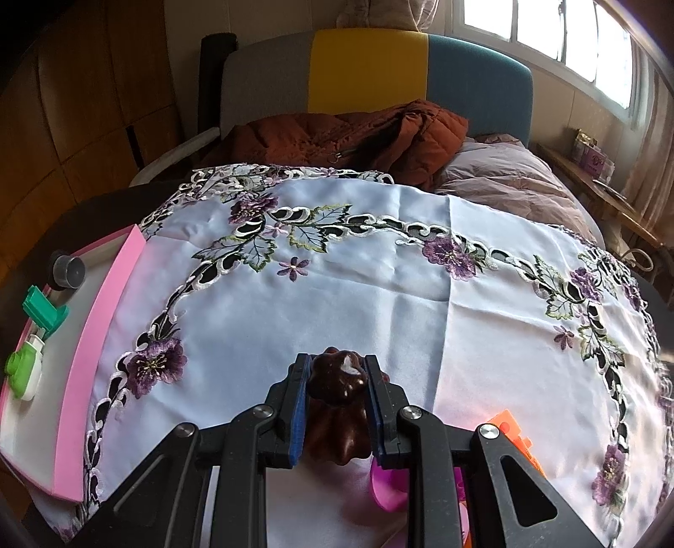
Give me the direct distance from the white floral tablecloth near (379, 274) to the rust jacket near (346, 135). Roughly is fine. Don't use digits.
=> forty-five centimetres
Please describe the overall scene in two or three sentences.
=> A table covered with a white cloth, decorated with purple flowers and green leaves, fills most of the view, with a pink-edged tray holding small items on the left. In the foreground, a black gripper is positioned around a glossy dark brown object, near some purple and orange items. Behind the table are a bed with a grey, yellow and blue headboard, a rust-coloured padded garment and a bright window.
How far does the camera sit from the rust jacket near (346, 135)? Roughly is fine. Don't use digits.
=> fifty-one centimetres
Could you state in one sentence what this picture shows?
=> The picture shows a black gripper at a glossy brown object above a table with an embroidered floral cloth, in a room with a bed and a window.
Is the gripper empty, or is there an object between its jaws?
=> There is a glossy dark brown object between the jaws of the gripper.
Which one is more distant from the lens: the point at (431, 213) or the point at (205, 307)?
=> the point at (431, 213)
